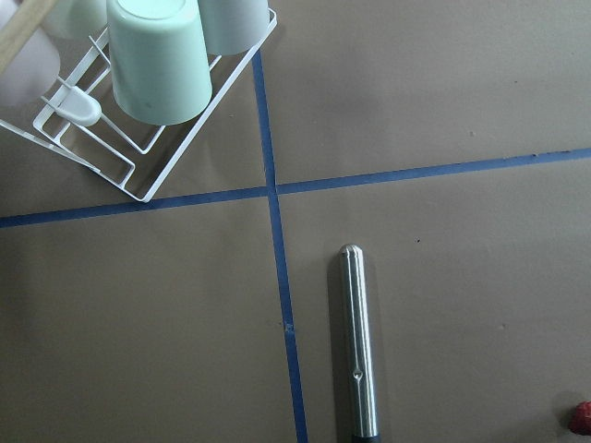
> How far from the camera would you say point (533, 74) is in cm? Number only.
43.5
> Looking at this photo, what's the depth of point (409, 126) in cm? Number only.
42.7
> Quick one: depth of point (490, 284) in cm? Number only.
41.6
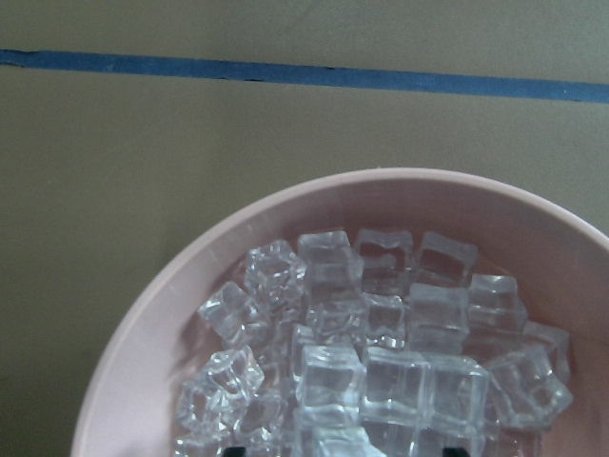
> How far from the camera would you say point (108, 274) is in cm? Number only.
23.1
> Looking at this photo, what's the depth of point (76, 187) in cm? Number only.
23.3
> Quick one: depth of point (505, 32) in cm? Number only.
23.3
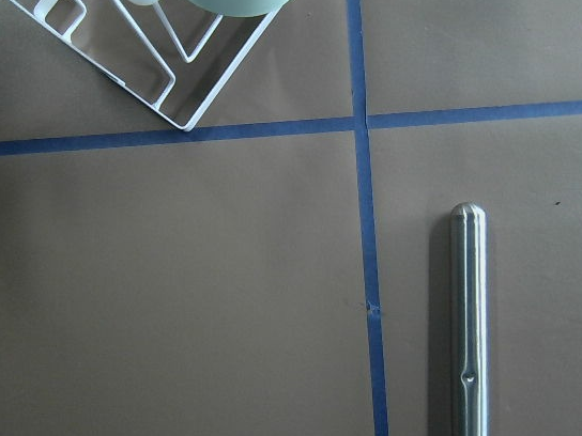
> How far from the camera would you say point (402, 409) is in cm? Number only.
35.6
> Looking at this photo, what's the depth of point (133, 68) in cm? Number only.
34.6
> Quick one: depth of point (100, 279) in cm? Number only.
35.1
